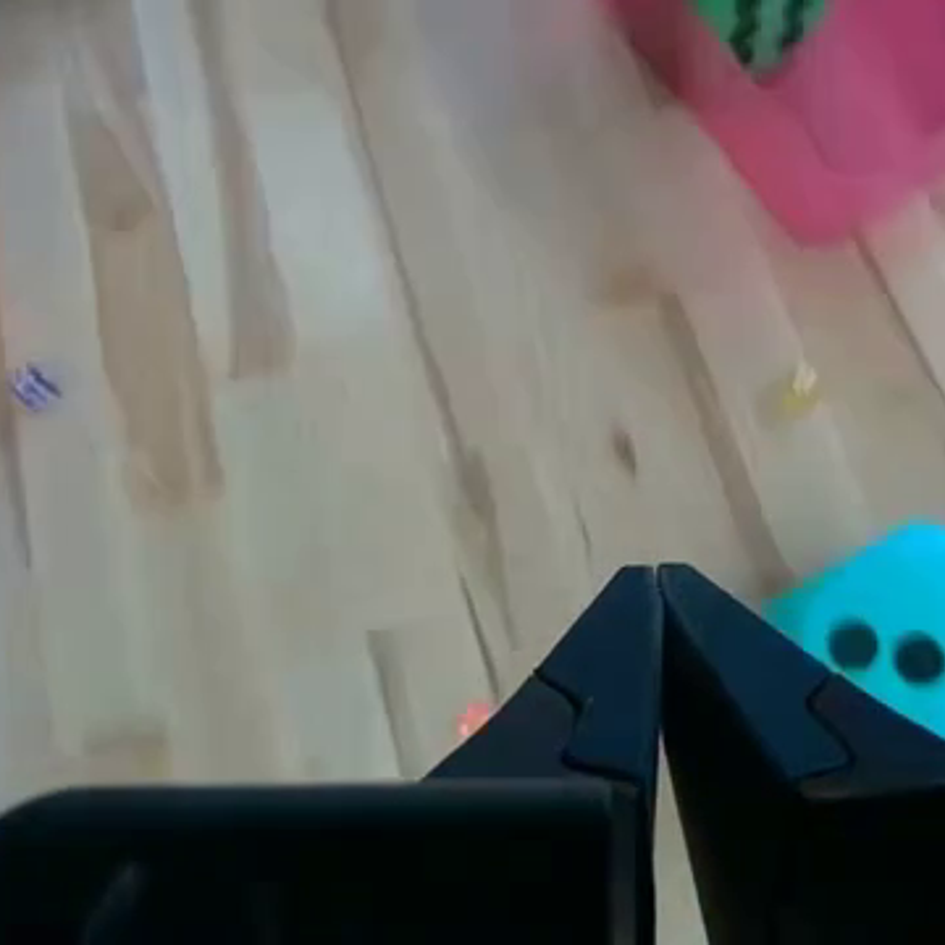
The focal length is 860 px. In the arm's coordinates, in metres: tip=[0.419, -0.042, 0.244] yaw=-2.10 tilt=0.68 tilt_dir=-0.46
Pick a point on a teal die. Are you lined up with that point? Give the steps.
Teal die: pixel (912, 618)
Going straight down, the gripper lands at: (650, 707)
Error right in the image ≈ 0.085 m
Error up in the image ≈ 0.024 m
Image right, in the arm's axes = (cos(yaw), sin(yaw)) = (cos(-2.10), sin(-2.10)) = (-0.505, -0.863)
Image up, in the arm's axes = (-sin(yaw), cos(yaw)) = (0.863, -0.505)
Move = error right · image right + error up · image up = 0.085 · (-0.505, -0.863) + 0.024 · (0.863, -0.505) = (-0.022, -0.085) m
New position = tip + move = (0.419, -0.042) + (-0.022, -0.085) = (0.397, -0.127) m
Length of the move = √((-0.022)² + (-0.085)²) = 0.088 m
Lined up (within 0.02 m)? 0.088 ≥ 0.02, so no
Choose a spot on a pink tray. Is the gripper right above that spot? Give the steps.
Pink tray: pixel (922, 80)
Going straight down, the gripper lands at: (650, 707)
Error right in the image ≈ 0.145 m
Error up in the image ≈ 0.305 m
Image right, in the arm's axes = (cos(yaw), sin(yaw)) = (cos(-2.10), sin(-2.10)) = (-0.505, -0.863)
Image up, in the arm's axes = (-sin(yaw), cos(yaw)) = (0.863, -0.505)
Move = error right · image right + error up · image up = 0.145 · (-0.505, -0.863) + 0.305 · (0.863, -0.505) = (0.190, -0.279) m
New position = tip + move = (0.419, -0.042) + (0.190, -0.279) = (0.609, -0.321) m
Length of the move = √(0.190² + (-0.279)²) = 0.338 m
Lined up (within 0.02 m)? 0.338 ≥ 0.02, so no
